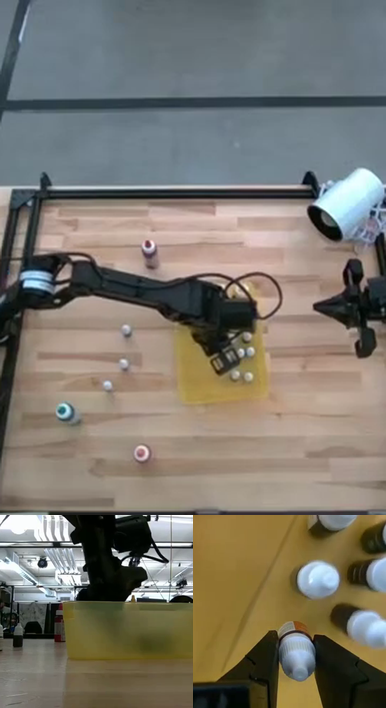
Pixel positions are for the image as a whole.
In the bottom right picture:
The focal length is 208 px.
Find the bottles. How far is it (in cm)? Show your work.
Location: (373, 626)
Edge pixels: (359, 643), (369, 610)
Span in the image = √((369 − 359)² + (643 − 610)²) = 34 px
Real span ≈ 1.7 cm
Distance = focal length × real span ÷ span in the image = 208 × 1.7 ÷ 34 = 10.4 cm
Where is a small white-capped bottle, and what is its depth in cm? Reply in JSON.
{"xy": [296, 652], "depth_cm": 8.9}
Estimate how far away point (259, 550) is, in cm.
12.5
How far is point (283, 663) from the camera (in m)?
0.091
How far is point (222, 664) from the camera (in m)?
0.134
